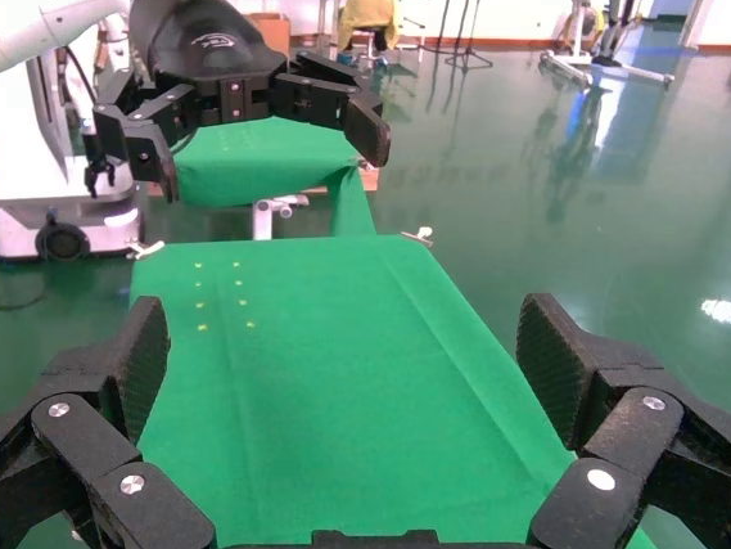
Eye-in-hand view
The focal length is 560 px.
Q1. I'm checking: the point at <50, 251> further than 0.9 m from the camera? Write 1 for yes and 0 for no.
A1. 1

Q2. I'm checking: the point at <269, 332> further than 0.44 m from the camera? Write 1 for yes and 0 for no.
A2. 1

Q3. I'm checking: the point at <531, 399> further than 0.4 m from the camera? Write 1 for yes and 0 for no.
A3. 1

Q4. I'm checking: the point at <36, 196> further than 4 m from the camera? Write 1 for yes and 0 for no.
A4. 0

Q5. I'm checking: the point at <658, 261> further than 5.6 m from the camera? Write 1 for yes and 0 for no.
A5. 0

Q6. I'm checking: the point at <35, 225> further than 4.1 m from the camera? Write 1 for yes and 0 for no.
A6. 0

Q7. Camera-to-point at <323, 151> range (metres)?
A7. 1.51

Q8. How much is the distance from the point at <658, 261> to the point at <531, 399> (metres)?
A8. 1.82

